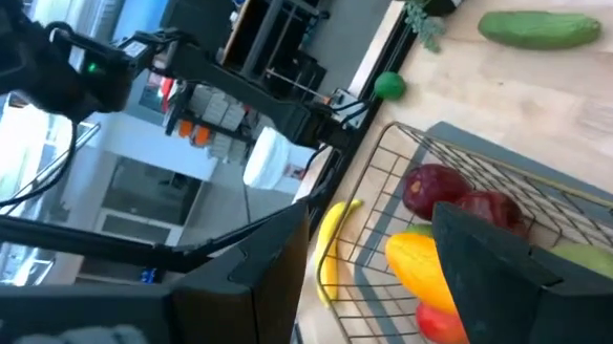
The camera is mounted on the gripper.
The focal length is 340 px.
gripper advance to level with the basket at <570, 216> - 17.7 centimeters
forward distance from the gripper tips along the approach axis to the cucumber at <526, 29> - 31.8 centimeters
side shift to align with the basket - 20.5 centimeters to the right
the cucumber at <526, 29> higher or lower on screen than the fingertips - higher
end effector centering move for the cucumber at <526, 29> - 20.6 centimeters to the right; 5.7 centimeters up
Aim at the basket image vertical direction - down
